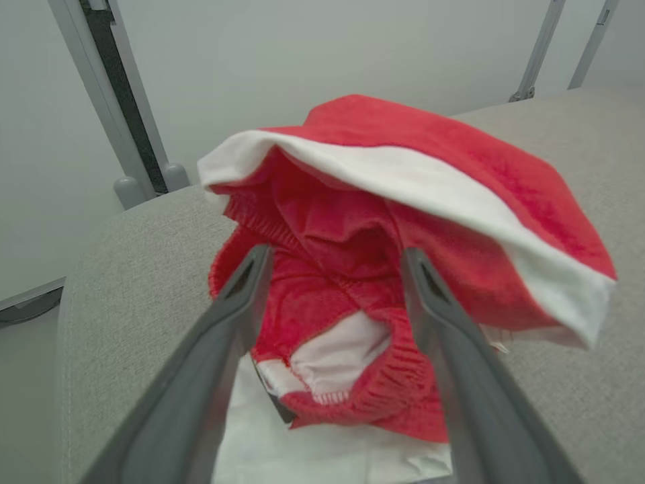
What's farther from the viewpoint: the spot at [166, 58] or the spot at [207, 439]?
spot at [166, 58]
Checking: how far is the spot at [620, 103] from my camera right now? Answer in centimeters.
53.3
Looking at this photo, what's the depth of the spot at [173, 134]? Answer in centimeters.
58.2
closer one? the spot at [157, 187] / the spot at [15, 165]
spot at [15, 165]
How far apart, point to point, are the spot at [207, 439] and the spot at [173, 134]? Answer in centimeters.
61.5
